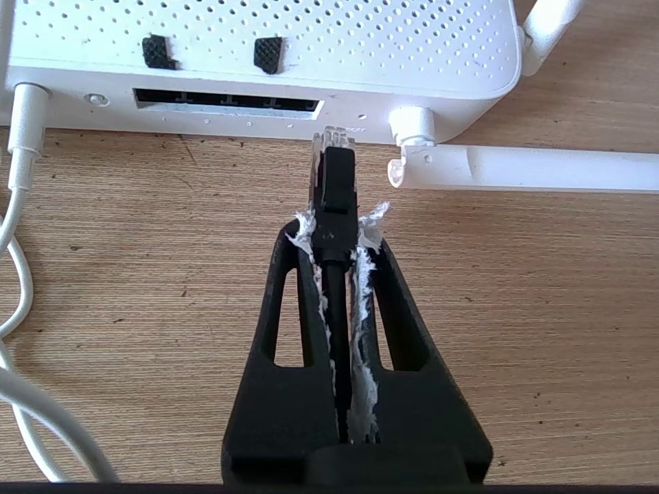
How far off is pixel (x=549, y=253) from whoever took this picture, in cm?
17.4 centimetres
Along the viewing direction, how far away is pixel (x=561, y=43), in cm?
20.3 centimetres
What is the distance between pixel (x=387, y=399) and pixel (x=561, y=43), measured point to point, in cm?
19.3 centimetres
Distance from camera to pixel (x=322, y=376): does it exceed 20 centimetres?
no
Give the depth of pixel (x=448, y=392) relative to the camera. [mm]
80 millimetres
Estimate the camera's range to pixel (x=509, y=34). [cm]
15.1 centimetres
